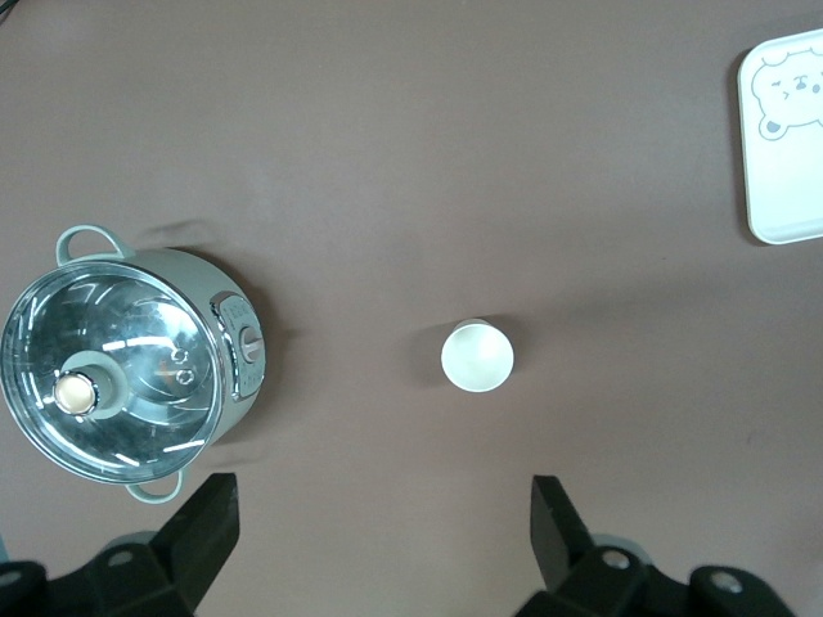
- What distance is the cup from the robot's fingertips, in m?
- 0.383 metres
